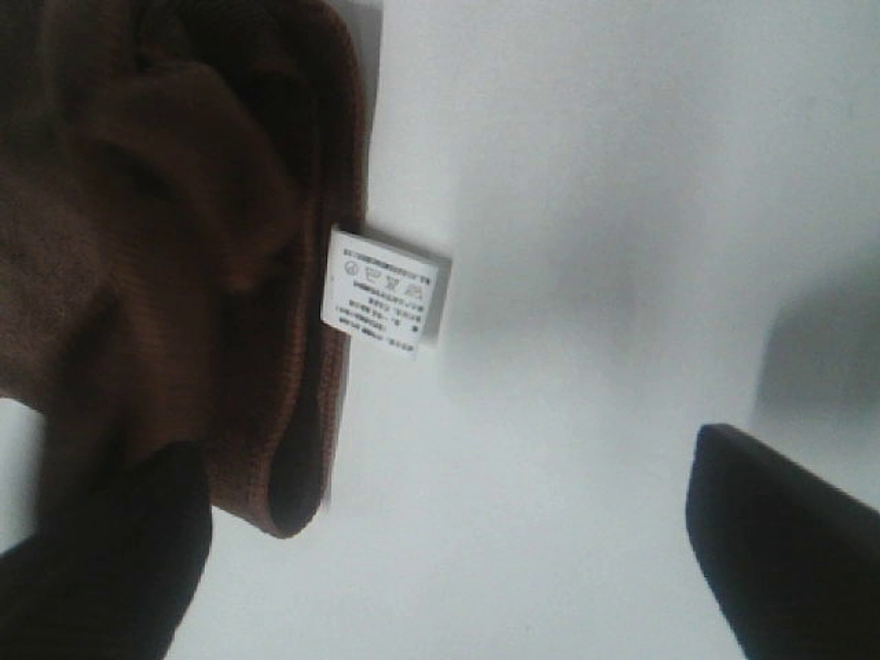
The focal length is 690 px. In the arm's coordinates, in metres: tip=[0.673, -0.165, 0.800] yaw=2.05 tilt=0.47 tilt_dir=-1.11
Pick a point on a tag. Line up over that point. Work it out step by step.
Tag: pixel (387, 288)
Spot straight below the gripper: (536, 368)
Error right in the image ≈ -0.036 m
Error up in the image ≈ 0.018 m
Image right, in the arm's axes = (cos(yaw), sin(yaw)) = (cos(2.05), sin(2.05)) = (-0.461, 0.887)
Image up, in the arm's axes = (-sin(yaw), cos(yaw)) = (-0.887, -0.461)
Move = error right × image right + error up × image up = -0.036 × (-0.461, 0.887) + 0.018 × (-0.887, -0.461) = (0.001, -0.040) m
New position = tip + move = (0.673, -0.165) + (0.001, -0.040) = (0.674, -0.205) m
Length of the move = √(0.001² + (-0.040)²) = 0.040 m
Lined up already (within 0.02 m)? 0.040 ≥ 0.02, so no
